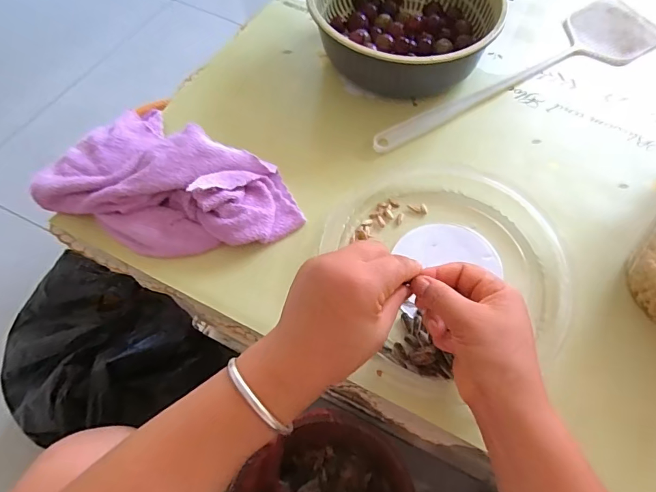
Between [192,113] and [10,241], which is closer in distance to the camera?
[192,113]

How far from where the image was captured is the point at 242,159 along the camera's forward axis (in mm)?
427

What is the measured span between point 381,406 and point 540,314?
0.554ft

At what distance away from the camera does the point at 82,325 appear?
2.309 ft

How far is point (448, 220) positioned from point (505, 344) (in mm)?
183

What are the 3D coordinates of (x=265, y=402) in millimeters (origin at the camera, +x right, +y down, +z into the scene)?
(-39, 101, 284)

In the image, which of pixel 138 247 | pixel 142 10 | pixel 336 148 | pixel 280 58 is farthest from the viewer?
pixel 142 10

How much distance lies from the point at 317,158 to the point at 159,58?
1.304 m

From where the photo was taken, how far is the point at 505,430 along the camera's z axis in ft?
0.865

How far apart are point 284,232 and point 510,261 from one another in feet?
0.731

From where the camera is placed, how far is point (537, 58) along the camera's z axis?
534 millimetres

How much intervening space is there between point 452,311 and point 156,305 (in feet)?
1.929

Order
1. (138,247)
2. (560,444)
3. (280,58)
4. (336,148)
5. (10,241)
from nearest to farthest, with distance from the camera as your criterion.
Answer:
(560,444) < (138,247) < (336,148) < (280,58) < (10,241)

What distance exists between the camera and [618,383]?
34.3cm

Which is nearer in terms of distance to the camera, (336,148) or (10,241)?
(336,148)

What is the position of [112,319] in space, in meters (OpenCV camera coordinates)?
(-0.328, 0.114, 0.712)

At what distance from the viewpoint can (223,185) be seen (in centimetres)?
41.5

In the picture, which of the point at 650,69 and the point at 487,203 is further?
the point at 650,69

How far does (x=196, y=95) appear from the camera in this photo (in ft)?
1.669

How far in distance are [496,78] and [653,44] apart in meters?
0.246

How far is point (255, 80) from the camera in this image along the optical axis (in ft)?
1.684

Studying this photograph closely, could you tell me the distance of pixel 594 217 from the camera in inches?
16.33

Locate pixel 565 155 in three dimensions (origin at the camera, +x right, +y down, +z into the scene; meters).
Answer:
(0.272, -0.105, 0.461)
